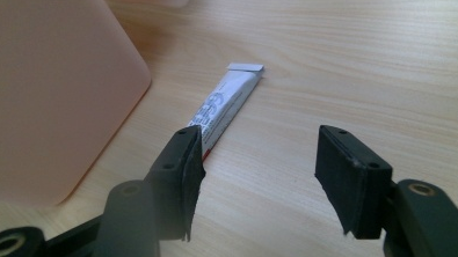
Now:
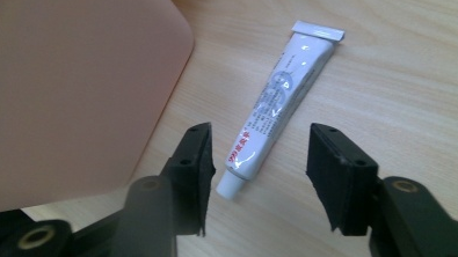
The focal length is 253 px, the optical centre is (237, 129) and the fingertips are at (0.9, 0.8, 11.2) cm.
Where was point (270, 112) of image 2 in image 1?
[203, 121]
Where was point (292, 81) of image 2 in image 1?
[223, 99]
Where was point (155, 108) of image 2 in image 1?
[109, 129]
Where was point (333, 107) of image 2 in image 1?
[261, 121]
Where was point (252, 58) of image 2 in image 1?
[196, 90]
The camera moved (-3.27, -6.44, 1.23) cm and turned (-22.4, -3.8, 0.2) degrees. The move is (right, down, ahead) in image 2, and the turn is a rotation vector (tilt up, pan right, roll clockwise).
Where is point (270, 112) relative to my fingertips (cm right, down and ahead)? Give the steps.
Same point in image 1: (203, 121)
Lens distortion: small
Corrected for the turn = (203, 121) rotated by (22.4, 3.8, -0.2) degrees = (218, 16)
Parallax in y = 16 - 112 = -96 px
Pixels from centre = 16 - 129 = -113 px
Depth = (focal length * move down - pixels from centre * move ahead) / parallax = (253 * (-6.44) - (-113) * 1.23) / (-96) = (-1629.32 - (-138.99)) / (-96) = -1490.33 / (-96) = 15.5 cm
Right of the camera = (x - centre x) * depth / focal length = (270 - 237) * 15.5 / 253 = 2.0 cm
Down from the camera = (y - centre y) * depth / focal length = (112 - 129) * 15.5 / 253 = -1.0 cm
Offset = (right, down, depth) - fingertips = (2.0, -1.0, 15.5) - (0.9, 0.8, 11.2) = (1.1, -1.8, 4.3) cm
Between the fingers? no
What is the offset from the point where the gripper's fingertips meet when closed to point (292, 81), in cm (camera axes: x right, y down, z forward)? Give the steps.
Same point in image 1: (223, 99)
Lens distortion: small
Corrected for the turn = (223, 99) rotated by (22.4, 3.8, -0.2) degrees = (239, -12)
Parallax in y = -12 - 81 = -93 px
Pixels from centre = -12 - 129 = -141 px
Depth = (focal length * move down - pixels from centre * move ahead) / parallax = (253 * (-6.44) - (-141) * 1.23) / (-93) = (-1629.32 - (-173.43)) / (-93) = -1455.89 / (-93) = 15.7 cm
Right of the camera = (x - centre x) * depth / focal length = (292 - 237) * 15.7 / 253 = 3.4 cm
Down from the camera = (y - centre y) * depth / focal length = (81 - 129) * 15.7 / 253 = -3.0 cm
Offset = (right, down, depth) - fingertips = (3.4, -3.0, 15.7) - (0.9, 0.8, 11.2) = (2.5, -3.8, 4.5) cm
Between the fingers? no
